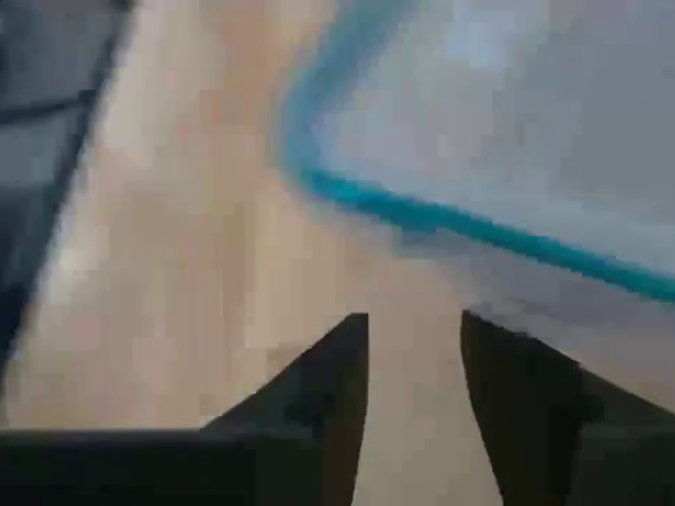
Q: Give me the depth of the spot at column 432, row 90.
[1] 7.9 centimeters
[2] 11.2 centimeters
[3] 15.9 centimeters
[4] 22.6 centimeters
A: 4
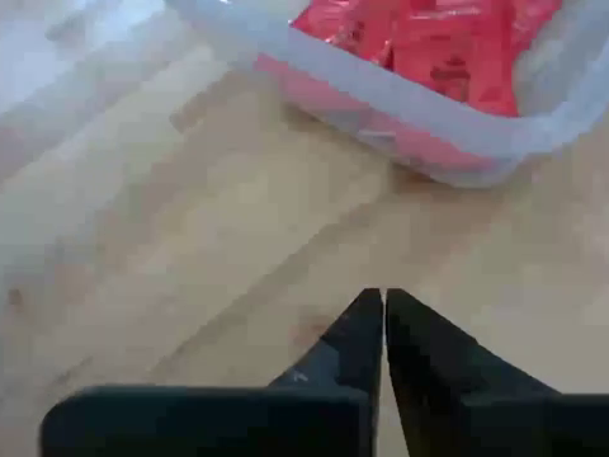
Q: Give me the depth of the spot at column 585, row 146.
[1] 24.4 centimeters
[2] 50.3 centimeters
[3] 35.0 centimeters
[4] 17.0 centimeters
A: 4
